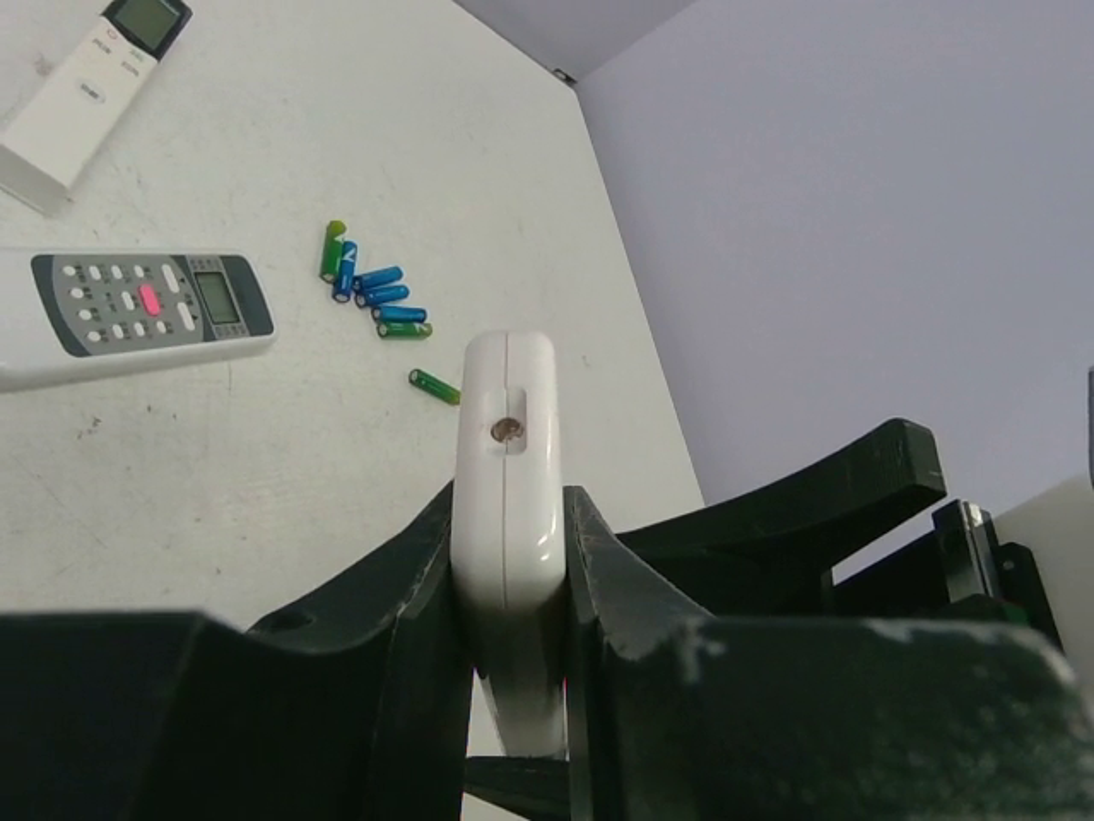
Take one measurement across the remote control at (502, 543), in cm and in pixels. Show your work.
Physical size ≈ 1.6 cm
Opposite edges: (450, 543), (564, 543)
Size in pixels = 564 - 450 = 114 px
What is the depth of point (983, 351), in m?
0.657
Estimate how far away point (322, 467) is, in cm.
36.8
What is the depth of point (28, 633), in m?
0.033
